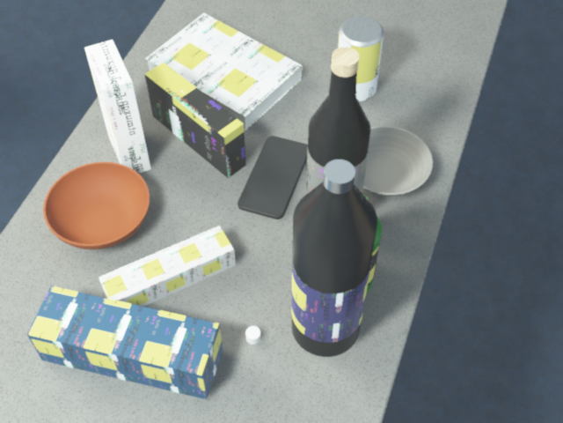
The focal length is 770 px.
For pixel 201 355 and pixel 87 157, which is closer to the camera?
pixel 201 355

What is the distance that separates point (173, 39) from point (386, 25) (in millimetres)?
367

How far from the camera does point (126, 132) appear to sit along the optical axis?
106.7 centimetres

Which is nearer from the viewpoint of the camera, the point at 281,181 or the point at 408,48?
the point at 281,181

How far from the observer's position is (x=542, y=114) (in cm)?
216.7

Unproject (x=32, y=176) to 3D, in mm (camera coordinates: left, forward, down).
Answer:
(658, 2039, -92)

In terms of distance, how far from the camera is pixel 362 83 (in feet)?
3.903

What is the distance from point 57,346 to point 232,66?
1.758 feet

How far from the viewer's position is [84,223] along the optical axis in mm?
1083

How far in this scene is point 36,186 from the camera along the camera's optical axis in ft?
3.699

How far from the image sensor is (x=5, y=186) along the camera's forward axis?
2020 mm

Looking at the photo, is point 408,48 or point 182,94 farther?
point 408,48

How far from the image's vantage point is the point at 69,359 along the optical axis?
936 mm

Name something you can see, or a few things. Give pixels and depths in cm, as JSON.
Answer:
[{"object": "book", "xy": [229, 68], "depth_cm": 122.8}, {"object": "bowl", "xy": [396, 161], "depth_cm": 114.8}]

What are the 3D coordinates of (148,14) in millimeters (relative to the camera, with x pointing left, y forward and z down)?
(418, 2425, -617)

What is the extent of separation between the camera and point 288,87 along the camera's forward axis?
124.0 centimetres

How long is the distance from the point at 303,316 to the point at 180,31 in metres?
0.594

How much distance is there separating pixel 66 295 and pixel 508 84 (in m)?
1.661
